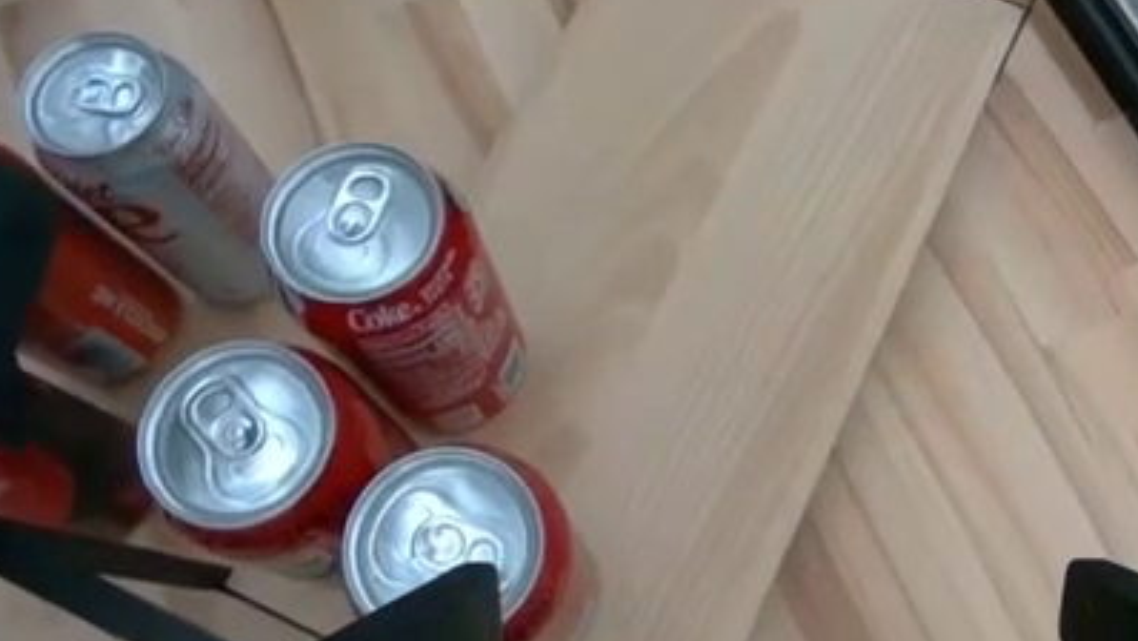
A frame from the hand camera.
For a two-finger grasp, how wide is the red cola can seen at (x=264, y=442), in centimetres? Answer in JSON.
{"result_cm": 6.3}
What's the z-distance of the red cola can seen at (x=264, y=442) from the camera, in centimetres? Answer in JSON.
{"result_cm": 26.0}
